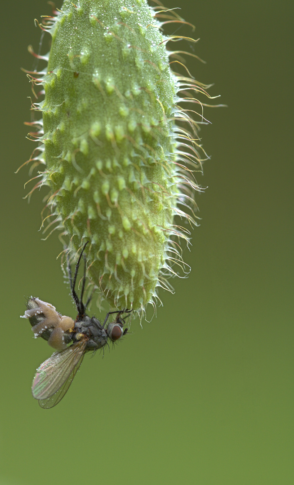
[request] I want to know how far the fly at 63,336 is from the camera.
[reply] 0.042 m
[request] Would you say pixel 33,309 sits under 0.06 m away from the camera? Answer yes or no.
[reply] Yes
